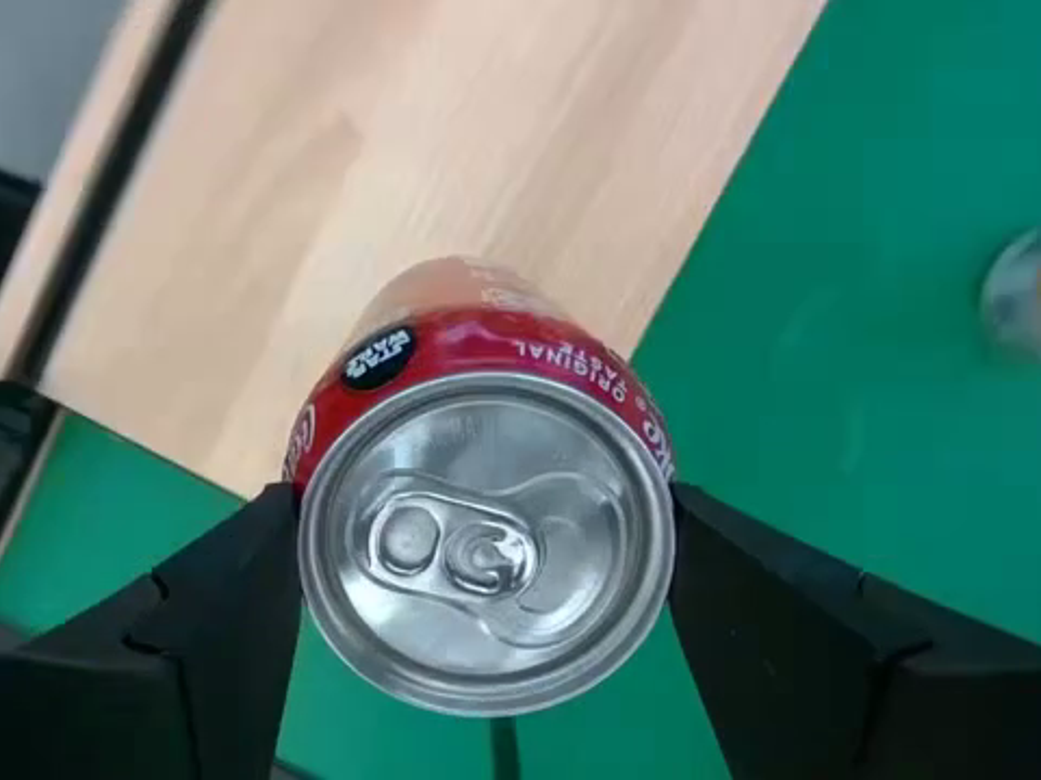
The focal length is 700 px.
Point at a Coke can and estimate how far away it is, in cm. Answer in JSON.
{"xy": [478, 466], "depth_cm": 10.4}
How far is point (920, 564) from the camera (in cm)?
32.3
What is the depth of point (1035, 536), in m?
0.320
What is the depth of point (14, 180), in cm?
77.0
